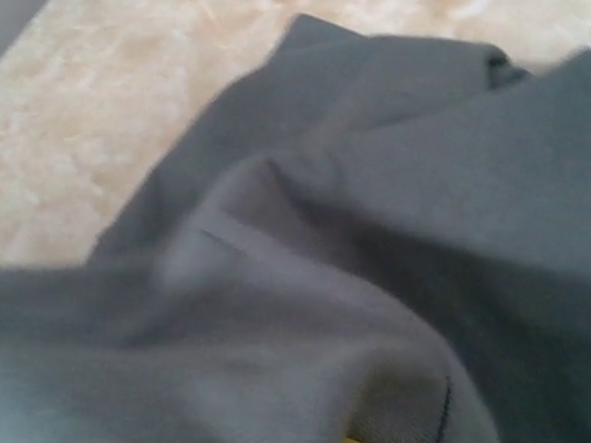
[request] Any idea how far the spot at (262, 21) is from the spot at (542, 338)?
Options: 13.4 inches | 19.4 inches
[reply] 13.4 inches
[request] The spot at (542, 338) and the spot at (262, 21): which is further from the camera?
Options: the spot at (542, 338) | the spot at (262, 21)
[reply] the spot at (262, 21)
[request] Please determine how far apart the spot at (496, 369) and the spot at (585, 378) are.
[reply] 1.0 inches
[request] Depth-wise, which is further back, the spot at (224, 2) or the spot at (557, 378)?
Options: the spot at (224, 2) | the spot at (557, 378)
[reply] the spot at (224, 2)
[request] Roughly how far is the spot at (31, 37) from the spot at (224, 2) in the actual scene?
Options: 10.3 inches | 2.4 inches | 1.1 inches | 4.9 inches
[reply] 10.3 inches
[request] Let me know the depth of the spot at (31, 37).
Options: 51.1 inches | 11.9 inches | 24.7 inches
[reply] 24.7 inches
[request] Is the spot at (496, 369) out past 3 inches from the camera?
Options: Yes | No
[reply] Yes
